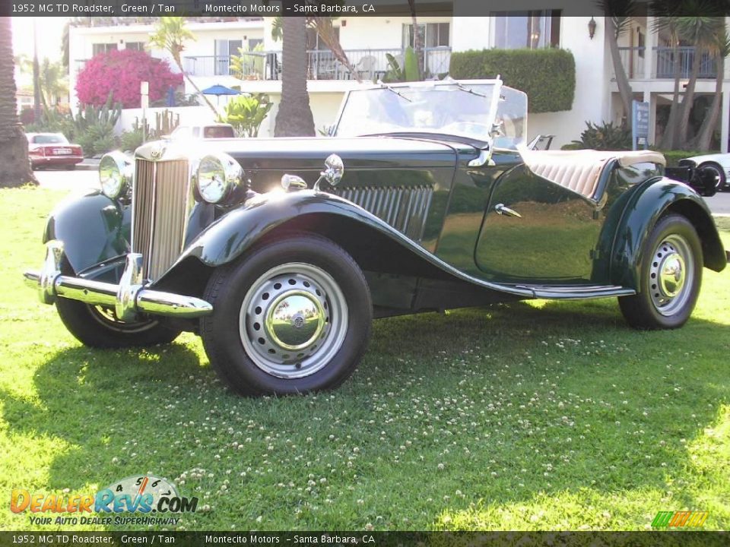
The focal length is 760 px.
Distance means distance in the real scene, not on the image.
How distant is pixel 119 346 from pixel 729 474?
141 inches

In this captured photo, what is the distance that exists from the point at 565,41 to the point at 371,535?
74.8 ft

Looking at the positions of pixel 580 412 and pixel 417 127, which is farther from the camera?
pixel 417 127

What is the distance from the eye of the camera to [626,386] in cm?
421

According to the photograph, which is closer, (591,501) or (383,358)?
(591,501)

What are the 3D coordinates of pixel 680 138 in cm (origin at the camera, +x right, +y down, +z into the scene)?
(986, -422, 2367)

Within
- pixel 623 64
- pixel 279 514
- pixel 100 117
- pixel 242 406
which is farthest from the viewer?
pixel 100 117

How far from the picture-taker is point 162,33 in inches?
1302

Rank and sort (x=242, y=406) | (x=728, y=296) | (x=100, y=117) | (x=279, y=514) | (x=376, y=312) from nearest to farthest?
(x=279, y=514) → (x=242, y=406) → (x=376, y=312) → (x=728, y=296) → (x=100, y=117)

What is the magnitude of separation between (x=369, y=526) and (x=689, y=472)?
1.40 meters

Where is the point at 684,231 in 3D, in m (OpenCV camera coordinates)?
(2.40, -0.32, 5.68)

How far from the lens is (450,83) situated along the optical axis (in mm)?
5387

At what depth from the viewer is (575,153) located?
623 centimetres

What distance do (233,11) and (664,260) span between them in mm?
29171

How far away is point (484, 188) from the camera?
192 inches

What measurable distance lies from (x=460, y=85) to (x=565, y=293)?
1642mm

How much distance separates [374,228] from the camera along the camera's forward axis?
3932mm

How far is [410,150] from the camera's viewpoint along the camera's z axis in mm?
4645

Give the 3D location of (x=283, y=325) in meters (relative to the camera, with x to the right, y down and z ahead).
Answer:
(-0.41, 0.26, 3.77)

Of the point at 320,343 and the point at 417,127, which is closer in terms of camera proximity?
the point at 320,343

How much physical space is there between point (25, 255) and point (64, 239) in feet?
12.5

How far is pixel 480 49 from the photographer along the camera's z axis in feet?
77.8

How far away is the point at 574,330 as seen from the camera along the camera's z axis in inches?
219
